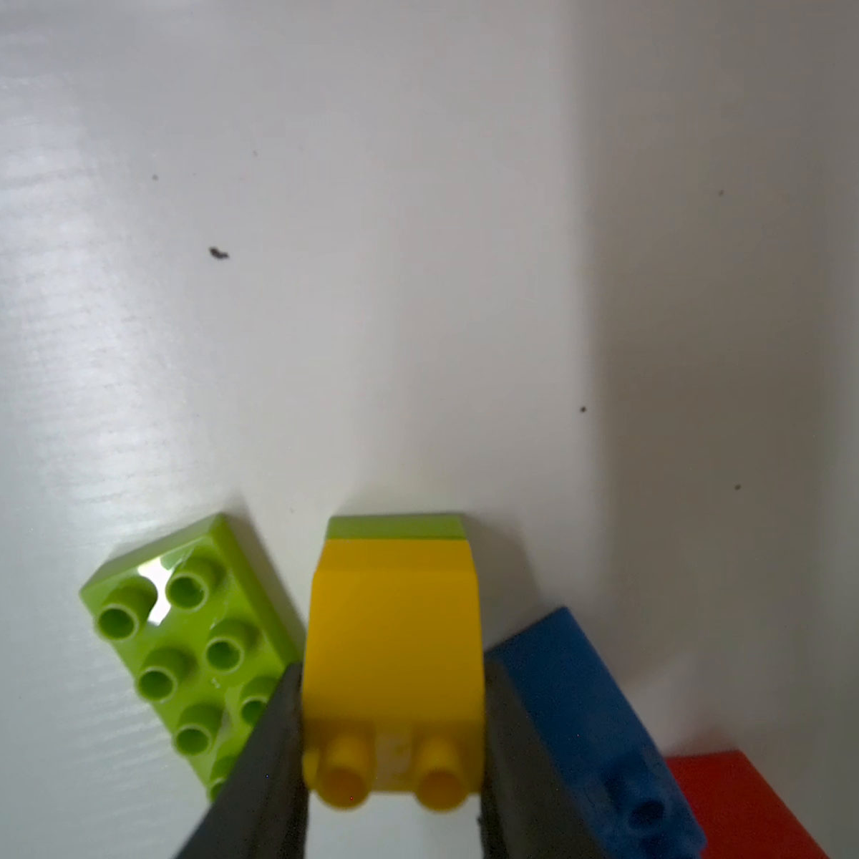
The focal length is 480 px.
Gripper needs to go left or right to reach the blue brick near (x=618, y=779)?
For alignment with the blue brick near (x=618, y=779), the direction of travel is right.

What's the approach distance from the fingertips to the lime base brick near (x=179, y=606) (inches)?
To be level with the lime base brick near (x=179, y=606), the gripper must still advance 0.5 in.

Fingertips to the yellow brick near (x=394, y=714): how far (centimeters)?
Right now, the yellow brick near (x=394, y=714) is 1.5 cm from the gripper tips.

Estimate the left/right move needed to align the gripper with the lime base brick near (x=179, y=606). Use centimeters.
Taken left-right from the claw, the lime base brick near (x=179, y=606) is located 4.7 cm left.

